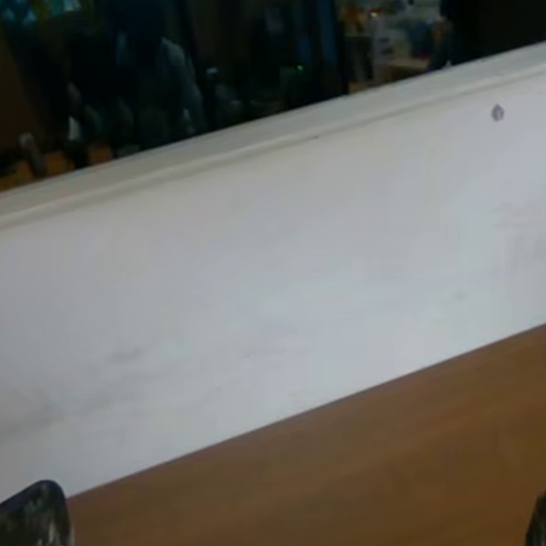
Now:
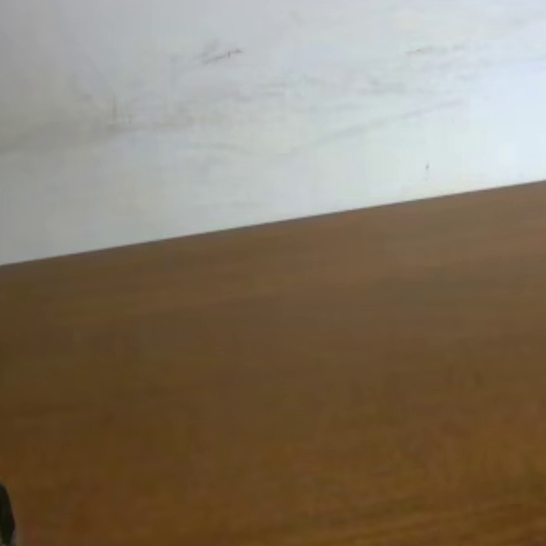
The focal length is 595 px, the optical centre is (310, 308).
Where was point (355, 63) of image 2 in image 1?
[229, 341]
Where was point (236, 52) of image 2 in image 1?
[139, 351]
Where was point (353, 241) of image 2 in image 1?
[250, 471]
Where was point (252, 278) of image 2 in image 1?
[181, 522]
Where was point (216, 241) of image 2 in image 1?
[142, 484]
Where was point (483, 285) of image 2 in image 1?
[347, 505]
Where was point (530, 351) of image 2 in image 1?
out of view
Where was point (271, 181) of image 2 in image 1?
[178, 428]
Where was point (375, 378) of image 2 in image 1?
out of view
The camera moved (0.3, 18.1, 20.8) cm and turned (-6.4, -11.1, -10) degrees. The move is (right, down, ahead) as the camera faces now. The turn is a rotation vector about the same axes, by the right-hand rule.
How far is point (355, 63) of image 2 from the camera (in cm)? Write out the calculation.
Same point in image 1: (229, 341)
Lens distortion: small
Corrected for the turn = (229, 341) rotated by (6.4, 11.1, 10) degrees = (346, 270)
Shift in y = 270 - 63 = 207 px
Pixels from centre = 270 - 308 = -38 px
Depth = (focal length × move down - pixels from centre × move ahead) / shift = (595 × 18.1 - (-38) × 20.8) / 207 = (10769.5 - (-790.4)) / 207 = 11559.9 / 207 = 55.8 cm
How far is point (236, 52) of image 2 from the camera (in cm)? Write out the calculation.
Same point in image 1: (139, 351)
Lens distortion: small
Corrected for the turn = (139, 351) rotated by (6.4, 11.1, 10) degrees = (259, 265)
Shift in y = 265 - 52 = 213 px
Pixels from centre = 265 - 308 = -43 px
Depth = (focal length × move down - pixels from centre × move ahead) / shift = (595 × 18.1 - (-43) × 20.8) / 213 = (10769.5 - (-894.4)) / 213 = 11663.9 / 213 = 54.8 cm
